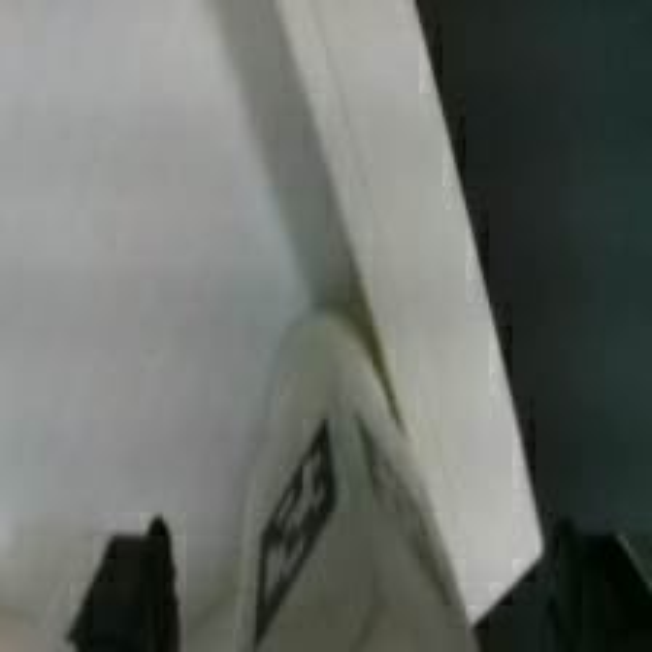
**In three-dimensional space, how far apart are the leg at (356,496) and the panel at (146,263) (centimeters)? A rough figure will do. Number only.**
9

**Seen from the camera, which is farther off, the spot at pixel (277,286) or the leg at (356,496)?**
spot at pixel (277,286)

**How far does the panel at (146,263) lie from the point of view of this shot (centimeters)? A rough figure will do. Number only.**
14

**Find the distance between the spot at pixel (103,155) and the camera. Measure in centimeters. A rough figure will do. Number only.**
13

**Find the depth of the spot at pixel (170,365). Measure in centimeters. A rough figure will do. Number only.**
14

**Could you estimate how far the spot at pixel (234,225) is from the camera (centimeters)? A rough figure will do. Number only.**
14

**Please report the distance between the lens and the spot at pixel (539,173). Measure in centimeters. A rough figure will do. Number only.**
15

